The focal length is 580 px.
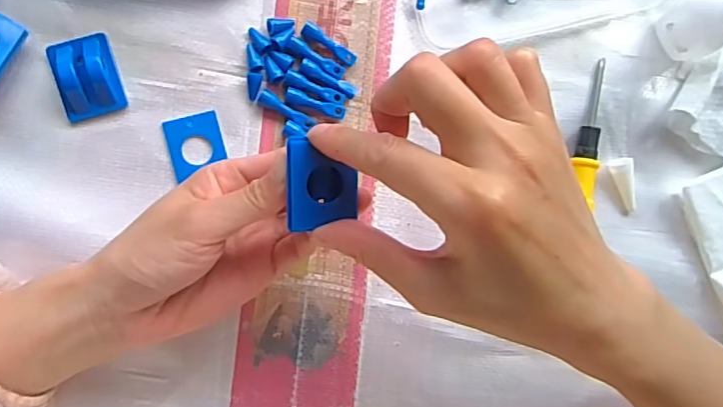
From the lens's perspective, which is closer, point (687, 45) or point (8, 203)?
point (8, 203)

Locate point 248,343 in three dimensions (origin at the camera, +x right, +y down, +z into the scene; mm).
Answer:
(-68, 83, 343)

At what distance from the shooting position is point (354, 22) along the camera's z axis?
0.35m

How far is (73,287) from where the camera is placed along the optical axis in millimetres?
273

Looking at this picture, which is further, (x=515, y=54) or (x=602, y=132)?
(x=602, y=132)

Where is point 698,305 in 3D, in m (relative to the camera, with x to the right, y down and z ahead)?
(0.226, 0.068, 0.410)

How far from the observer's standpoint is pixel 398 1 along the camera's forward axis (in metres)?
0.36

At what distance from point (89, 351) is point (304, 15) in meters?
0.22

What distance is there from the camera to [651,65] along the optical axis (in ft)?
1.31

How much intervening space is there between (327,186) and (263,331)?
12.0 cm

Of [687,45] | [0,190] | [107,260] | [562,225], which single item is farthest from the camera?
[687,45]

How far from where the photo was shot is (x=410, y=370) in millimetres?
366

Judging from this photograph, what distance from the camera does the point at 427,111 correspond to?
0.22 metres

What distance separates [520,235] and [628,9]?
0.25 meters

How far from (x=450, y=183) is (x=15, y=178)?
247 mm

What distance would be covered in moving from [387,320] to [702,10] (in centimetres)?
26.9

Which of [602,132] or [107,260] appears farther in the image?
[602,132]

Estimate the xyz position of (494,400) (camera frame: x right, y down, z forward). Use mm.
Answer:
(84, 125, 379)

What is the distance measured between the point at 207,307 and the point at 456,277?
132 mm

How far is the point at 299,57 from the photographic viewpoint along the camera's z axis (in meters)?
0.34

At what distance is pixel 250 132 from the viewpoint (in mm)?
341

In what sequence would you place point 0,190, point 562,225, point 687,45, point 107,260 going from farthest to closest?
1. point 687,45
2. point 0,190
3. point 107,260
4. point 562,225

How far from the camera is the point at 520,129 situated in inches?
8.86
